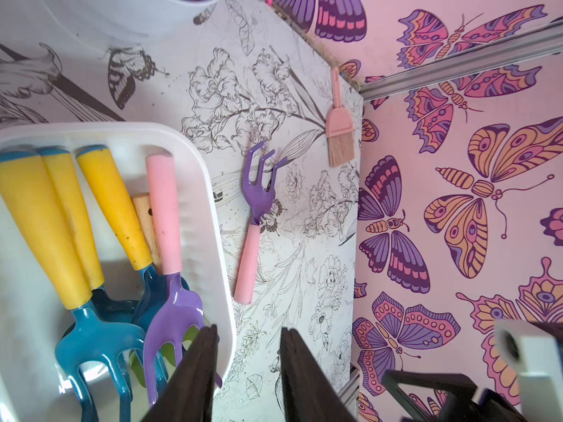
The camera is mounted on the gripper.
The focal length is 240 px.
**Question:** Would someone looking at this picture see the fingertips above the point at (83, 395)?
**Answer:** Yes.

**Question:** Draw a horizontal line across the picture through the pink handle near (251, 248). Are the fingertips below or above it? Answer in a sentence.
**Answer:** In the picture, the fingertips are below the pink handle near (251, 248).

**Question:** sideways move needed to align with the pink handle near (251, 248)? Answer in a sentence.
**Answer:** The lateral move that lines the hand up with the pink handle near (251, 248) is 1mm to the right.

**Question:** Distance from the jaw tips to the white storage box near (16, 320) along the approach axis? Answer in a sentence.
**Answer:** The white storage box near (16, 320) lies ahead of the gripper tips, along the gripper axis, by 60mm.

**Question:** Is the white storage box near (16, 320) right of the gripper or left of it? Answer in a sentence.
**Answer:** The white storage box near (16, 320) is positioned to the gripper's left.

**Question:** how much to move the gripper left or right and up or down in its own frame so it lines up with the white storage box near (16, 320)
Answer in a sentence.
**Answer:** To center the white storage box near (16, 320) on the tool axis, the gripper moves 176mm to the left and 64mm down.

